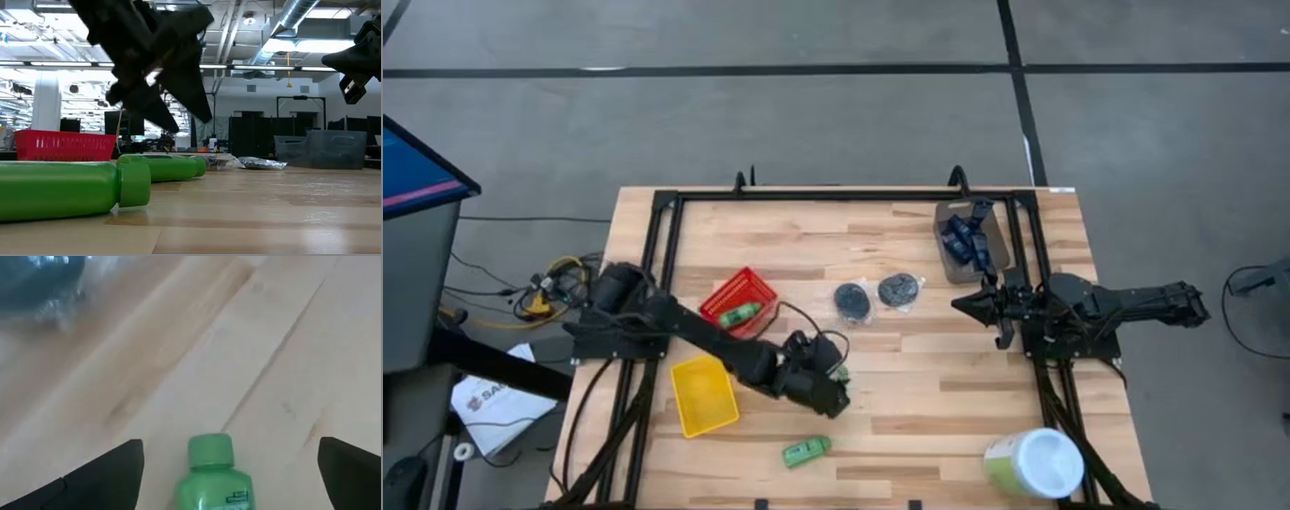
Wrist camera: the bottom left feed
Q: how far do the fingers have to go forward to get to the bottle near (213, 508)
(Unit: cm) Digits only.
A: 2
